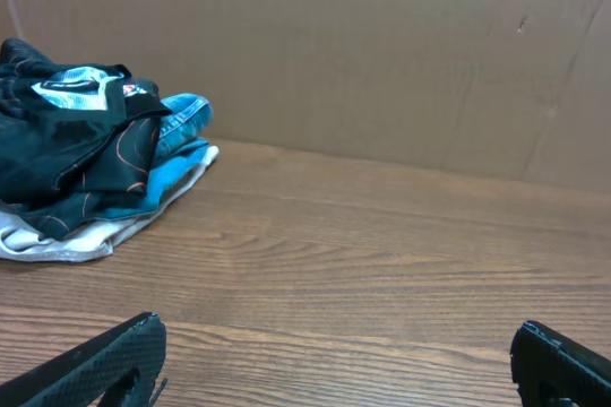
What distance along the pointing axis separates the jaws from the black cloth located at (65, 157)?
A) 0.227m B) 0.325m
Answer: A)
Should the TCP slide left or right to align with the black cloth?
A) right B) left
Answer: B)
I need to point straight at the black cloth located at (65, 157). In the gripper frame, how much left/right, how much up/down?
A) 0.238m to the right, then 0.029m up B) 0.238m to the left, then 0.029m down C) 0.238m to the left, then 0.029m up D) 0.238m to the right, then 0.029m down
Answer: B)
